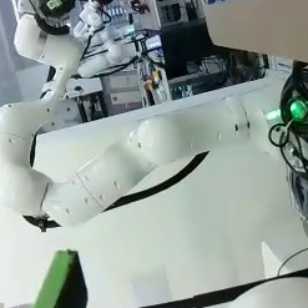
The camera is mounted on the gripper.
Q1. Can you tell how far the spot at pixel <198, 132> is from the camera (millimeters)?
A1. about 1014 mm

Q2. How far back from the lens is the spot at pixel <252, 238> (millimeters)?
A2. about 2208 mm

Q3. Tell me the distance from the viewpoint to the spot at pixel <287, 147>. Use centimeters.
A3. about 101 cm

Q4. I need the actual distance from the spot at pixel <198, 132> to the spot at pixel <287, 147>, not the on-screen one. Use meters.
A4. about 0.21 m

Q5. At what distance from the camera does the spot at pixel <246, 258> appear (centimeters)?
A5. about 224 cm

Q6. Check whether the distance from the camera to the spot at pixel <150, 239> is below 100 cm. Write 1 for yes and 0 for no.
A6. 0

